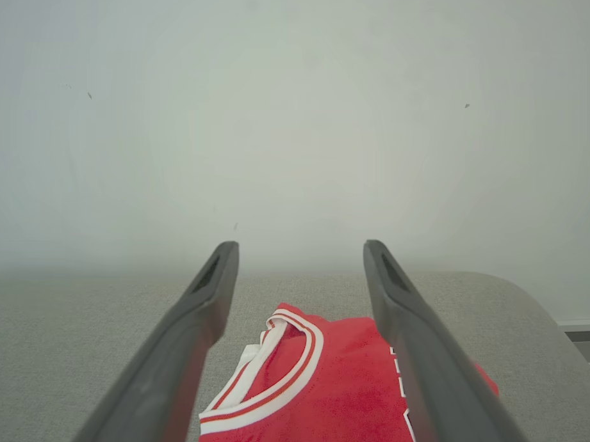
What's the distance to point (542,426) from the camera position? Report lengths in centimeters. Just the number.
25.6
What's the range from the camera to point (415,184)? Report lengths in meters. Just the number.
0.510
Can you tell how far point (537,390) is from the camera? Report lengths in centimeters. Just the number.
28.5
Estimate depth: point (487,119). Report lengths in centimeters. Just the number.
44.6
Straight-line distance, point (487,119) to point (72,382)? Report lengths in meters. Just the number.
0.612
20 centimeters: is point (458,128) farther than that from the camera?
Yes
